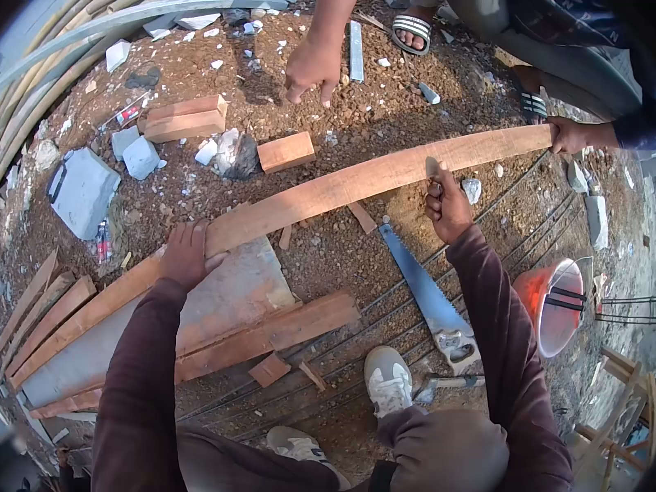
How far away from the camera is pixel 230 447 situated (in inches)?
12.22

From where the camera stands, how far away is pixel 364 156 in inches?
21.16

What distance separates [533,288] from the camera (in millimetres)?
444

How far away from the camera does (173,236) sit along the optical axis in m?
0.397

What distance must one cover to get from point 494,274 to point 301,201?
1.062 ft

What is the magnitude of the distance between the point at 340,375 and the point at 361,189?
16.10 inches

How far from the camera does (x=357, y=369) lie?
53.0 cm

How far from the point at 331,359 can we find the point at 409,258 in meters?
0.285

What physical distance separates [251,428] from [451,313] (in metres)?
0.597

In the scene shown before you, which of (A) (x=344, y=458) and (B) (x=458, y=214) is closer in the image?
(B) (x=458, y=214)

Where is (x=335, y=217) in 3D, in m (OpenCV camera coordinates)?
(0.015, -0.060, 0.525)

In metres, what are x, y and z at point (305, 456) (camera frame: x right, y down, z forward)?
(-0.050, 0.502, 0.449)

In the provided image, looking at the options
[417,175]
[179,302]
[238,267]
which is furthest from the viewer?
[238,267]

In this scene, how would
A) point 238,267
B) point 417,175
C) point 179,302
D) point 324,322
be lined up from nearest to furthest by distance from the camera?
point 179,302
point 417,175
point 324,322
point 238,267

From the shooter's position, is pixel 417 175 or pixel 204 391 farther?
pixel 204 391

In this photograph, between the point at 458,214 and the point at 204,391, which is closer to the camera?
the point at 458,214

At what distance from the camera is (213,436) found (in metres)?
0.314

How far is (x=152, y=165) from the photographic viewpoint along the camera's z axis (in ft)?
1.583

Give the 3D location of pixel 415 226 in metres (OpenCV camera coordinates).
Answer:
(0.196, -0.046, 0.540)

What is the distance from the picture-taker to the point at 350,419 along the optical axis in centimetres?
53.0

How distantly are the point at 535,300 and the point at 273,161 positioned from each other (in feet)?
2.153

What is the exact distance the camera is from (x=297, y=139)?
478mm

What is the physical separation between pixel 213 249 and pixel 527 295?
69.4cm
